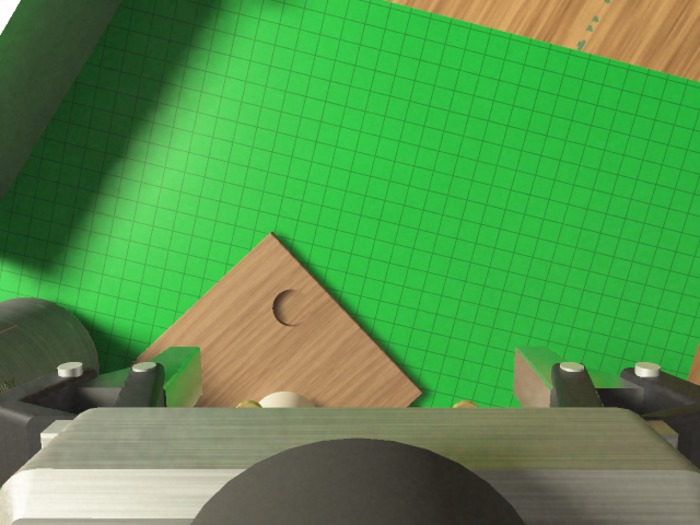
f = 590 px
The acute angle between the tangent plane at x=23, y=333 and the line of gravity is 0 degrees.
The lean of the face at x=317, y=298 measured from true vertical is 90 degrees.
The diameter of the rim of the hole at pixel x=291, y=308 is 2.0 cm.
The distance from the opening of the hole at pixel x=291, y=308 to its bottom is 0.5 cm.
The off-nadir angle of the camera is 7 degrees.
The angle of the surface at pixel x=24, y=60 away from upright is 0 degrees.
